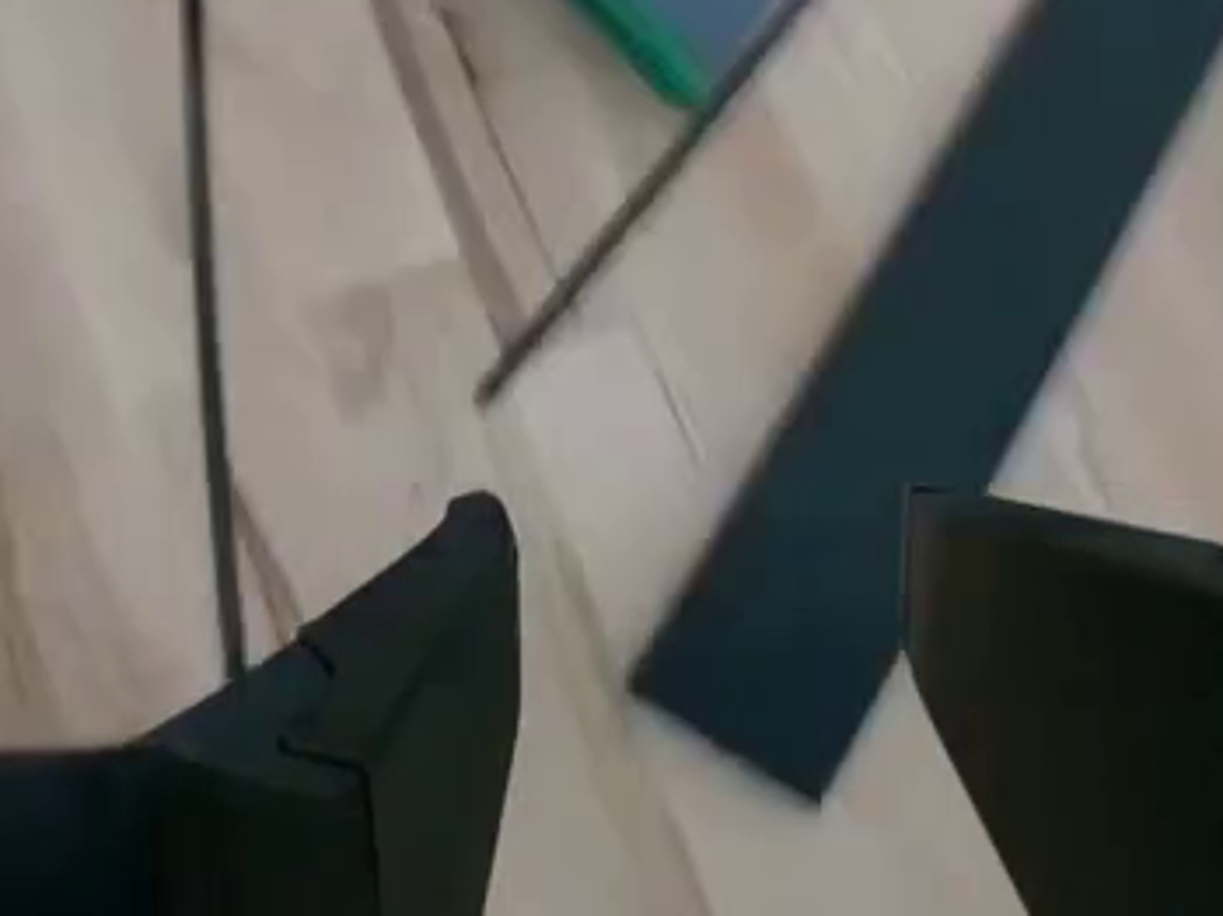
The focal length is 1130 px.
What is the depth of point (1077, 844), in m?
0.075
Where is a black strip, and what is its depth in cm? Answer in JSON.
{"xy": [763, 666], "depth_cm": 25.4}
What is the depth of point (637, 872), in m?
0.249
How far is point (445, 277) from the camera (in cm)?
27.8
